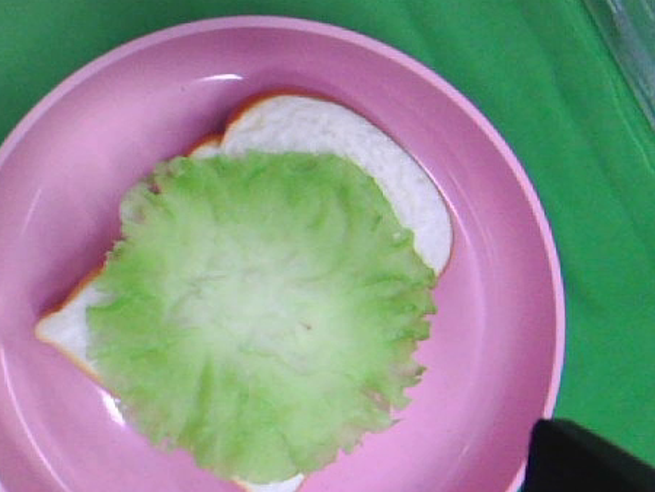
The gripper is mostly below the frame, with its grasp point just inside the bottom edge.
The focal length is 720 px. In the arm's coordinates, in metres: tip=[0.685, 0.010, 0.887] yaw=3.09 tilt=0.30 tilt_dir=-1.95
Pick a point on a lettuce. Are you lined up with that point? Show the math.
Lettuce: at (259, 310)
Spot straight below the gripper: (189, 349)
Error right in the image ≈ 0.024 m
Error up in the image ≈ 0.013 m
Image right, in the arm's axes = (cos(yaw), sin(yaw)) = (cos(3.09), sin(3.09)) = (-0.999, 0.052)
Image up, in the arm's axes = (-sin(yaw), cos(yaw)) = (-0.052, -0.999)
Move = error right × image right + error up × image up = 0.024 × (-0.999, 0.052) + 0.013 × (-0.052, -0.999) = (-0.025, -0.012) m
Target = tip + move = (0.685, 0.010) + (-0.025, -0.012) = (0.660, -0.002) m
Distance to move = √((-0.025)² + (-0.012)²) = 0.028 m
Lined up (within 0.02 m)? 0.028 ≥ 0.02, so no
